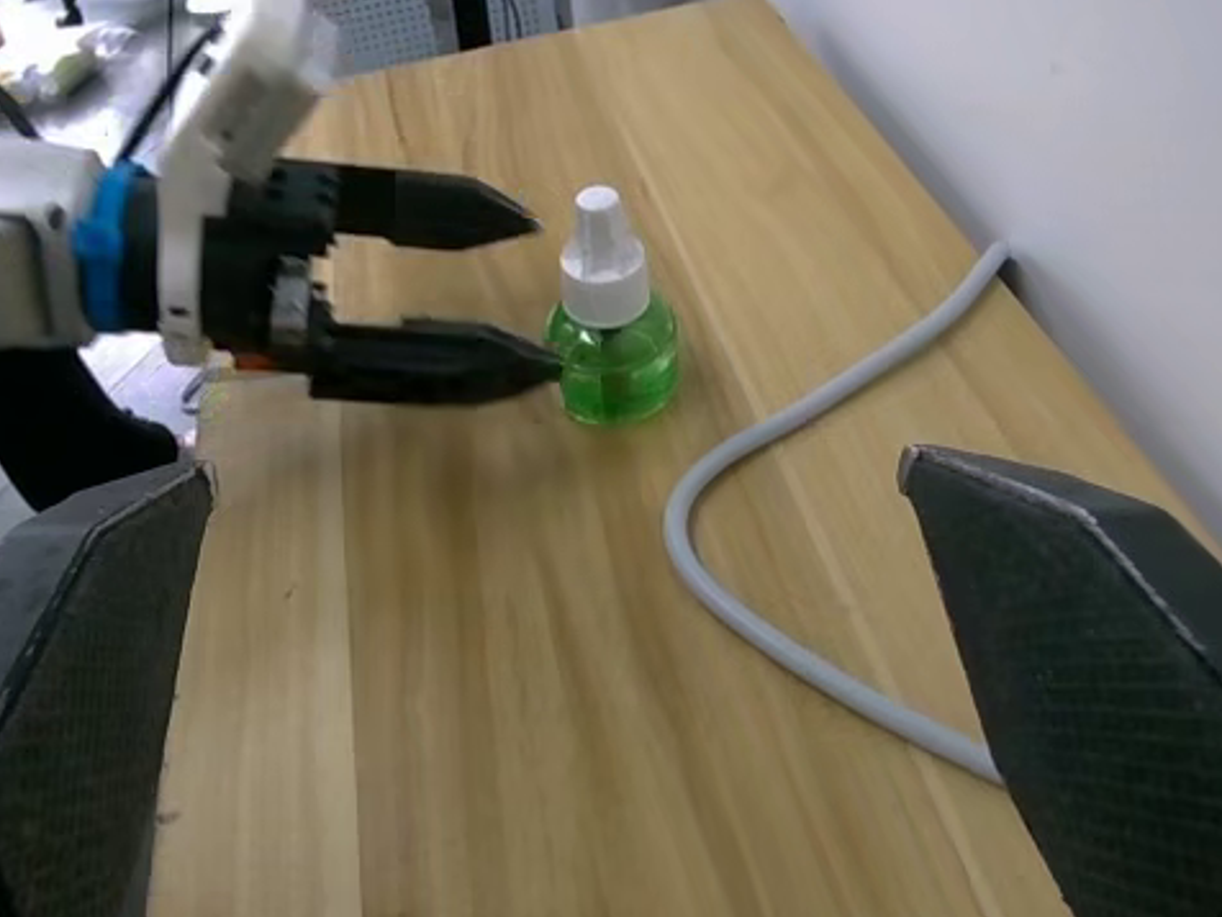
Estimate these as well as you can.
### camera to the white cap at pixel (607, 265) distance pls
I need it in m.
Approx. 0.305 metres

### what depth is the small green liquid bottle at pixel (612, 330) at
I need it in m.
Approx. 0.314 metres

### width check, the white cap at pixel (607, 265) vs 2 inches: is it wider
No

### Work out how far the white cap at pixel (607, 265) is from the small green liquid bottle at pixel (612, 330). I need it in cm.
Approx. 2.1 centimetres

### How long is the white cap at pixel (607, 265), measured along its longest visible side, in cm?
Approx. 4.3 centimetres

